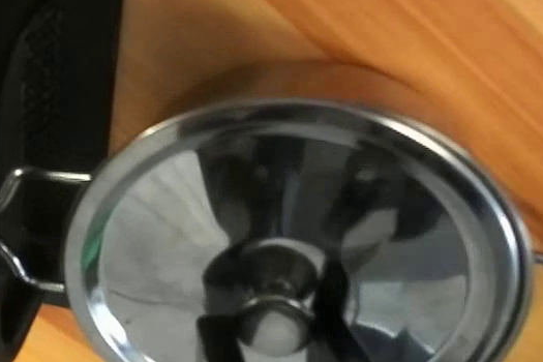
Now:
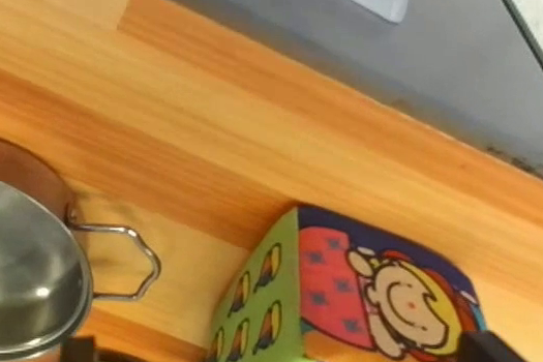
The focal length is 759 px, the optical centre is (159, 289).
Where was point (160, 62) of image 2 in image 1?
out of view
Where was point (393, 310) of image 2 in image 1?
out of view
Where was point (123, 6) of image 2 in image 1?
out of view
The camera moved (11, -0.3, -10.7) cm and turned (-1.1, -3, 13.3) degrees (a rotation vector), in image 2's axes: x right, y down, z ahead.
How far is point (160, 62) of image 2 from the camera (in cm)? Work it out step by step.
In image 1: out of view, so can't triangulate
Depth ≈ 24.3 cm
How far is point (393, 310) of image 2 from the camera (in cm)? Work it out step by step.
In image 1: out of view, so can't triangulate
Depth ≈ 24.9 cm
